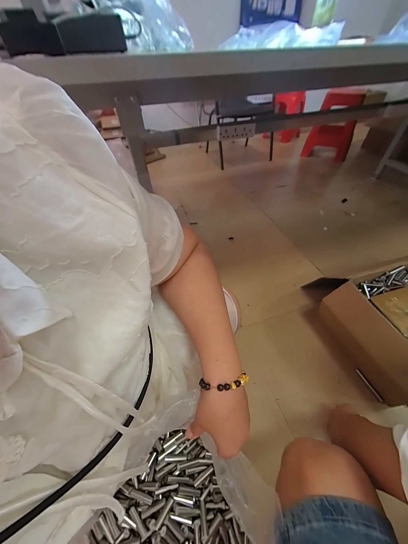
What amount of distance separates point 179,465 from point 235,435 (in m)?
0.318

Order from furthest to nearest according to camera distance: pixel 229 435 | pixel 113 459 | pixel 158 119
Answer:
pixel 158 119
pixel 229 435
pixel 113 459

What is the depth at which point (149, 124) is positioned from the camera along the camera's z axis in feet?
4.451

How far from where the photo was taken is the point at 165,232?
27.0 centimetres

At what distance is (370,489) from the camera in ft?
0.799

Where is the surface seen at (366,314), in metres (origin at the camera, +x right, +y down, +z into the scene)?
(0.473, 0.124, 0.584)

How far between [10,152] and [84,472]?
0.246m

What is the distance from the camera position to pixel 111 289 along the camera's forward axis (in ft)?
0.578

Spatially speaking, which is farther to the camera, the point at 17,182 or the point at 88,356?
the point at 88,356

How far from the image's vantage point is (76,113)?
148 mm

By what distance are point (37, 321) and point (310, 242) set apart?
1.246 metres

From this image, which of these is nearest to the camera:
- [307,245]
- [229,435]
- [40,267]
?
[40,267]

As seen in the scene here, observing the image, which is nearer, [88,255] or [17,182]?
[17,182]

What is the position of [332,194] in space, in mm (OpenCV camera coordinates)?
(924, -560, 1448)

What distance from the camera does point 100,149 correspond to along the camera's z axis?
15.6 centimetres

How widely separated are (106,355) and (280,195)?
5.201ft

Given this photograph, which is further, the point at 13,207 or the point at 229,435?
the point at 229,435

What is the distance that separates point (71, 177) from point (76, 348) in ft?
0.439

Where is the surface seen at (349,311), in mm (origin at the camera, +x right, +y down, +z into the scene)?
(447, 123, 616)

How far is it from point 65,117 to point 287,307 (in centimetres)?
87.4

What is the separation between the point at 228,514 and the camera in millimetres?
417

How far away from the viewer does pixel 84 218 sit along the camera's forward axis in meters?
0.153

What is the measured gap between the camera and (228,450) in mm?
251
